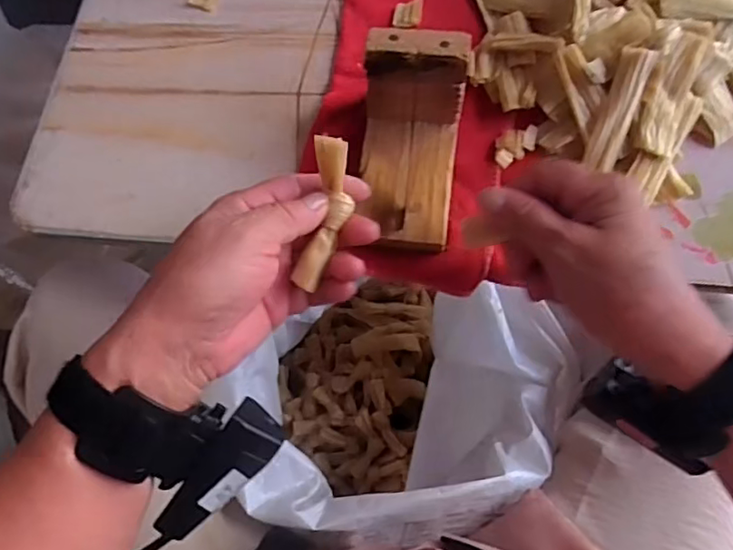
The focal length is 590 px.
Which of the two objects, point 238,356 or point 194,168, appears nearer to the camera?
point 238,356

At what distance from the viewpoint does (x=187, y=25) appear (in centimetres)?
45.1

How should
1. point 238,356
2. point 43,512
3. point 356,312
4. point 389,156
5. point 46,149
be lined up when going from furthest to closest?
point 356,312
point 46,149
point 389,156
point 238,356
point 43,512

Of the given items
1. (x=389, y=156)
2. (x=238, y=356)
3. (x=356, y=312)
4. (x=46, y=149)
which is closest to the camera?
(x=238, y=356)

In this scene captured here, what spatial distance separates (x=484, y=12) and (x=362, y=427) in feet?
1.337

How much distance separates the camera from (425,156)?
1.246ft

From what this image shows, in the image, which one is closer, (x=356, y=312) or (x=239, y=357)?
(x=239, y=357)

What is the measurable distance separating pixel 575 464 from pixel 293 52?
1.228 ft

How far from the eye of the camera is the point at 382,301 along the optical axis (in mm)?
735

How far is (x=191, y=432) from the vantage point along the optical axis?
0.913 feet

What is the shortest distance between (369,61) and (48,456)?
260 millimetres

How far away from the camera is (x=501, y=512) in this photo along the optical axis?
1.441 ft

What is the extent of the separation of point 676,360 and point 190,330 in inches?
8.57

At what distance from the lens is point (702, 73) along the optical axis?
1.245ft

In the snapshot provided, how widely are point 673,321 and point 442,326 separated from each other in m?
0.296

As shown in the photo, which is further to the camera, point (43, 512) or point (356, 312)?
point (356, 312)

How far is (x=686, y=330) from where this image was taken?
10.14 inches

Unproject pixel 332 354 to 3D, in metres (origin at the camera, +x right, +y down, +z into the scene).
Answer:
(-0.039, 0.090, 0.667)

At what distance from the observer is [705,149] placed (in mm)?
389

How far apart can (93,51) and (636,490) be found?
51.1cm

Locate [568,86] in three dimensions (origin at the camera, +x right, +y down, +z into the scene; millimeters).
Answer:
(130, -121, 378)

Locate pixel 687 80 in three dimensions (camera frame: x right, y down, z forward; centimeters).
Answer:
(20.5, -12.4, 37.4)

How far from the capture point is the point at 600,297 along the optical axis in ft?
0.900
